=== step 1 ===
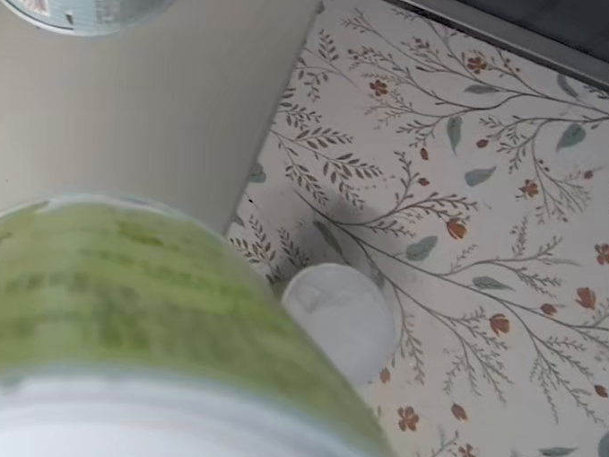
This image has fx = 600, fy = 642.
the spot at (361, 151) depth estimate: 57.8 centimeters.
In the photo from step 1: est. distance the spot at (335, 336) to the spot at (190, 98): 30.1 centimeters.
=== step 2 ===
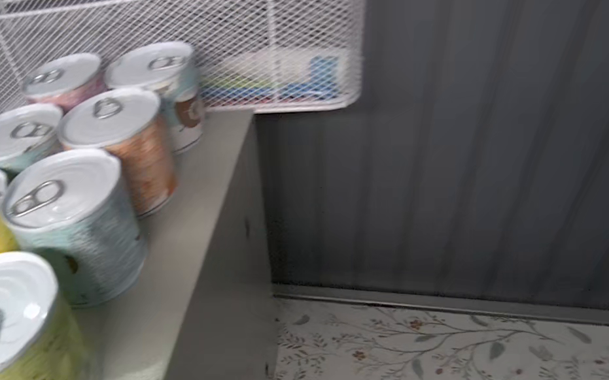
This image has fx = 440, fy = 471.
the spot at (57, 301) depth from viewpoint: 17.4 centimeters.
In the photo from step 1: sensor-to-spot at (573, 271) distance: 60.9 centimeters.
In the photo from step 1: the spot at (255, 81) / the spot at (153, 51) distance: 3.1 centimeters.
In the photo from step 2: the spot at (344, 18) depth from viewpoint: 38.1 centimeters.
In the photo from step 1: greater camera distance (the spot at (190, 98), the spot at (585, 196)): The spot at (585, 196).
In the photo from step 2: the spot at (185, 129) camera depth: 36.1 centimeters.
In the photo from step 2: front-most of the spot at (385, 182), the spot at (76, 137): The spot at (76, 137).
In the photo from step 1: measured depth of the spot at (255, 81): 18.1 centimeters.
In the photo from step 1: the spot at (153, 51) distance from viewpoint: 17.3 centimeters.
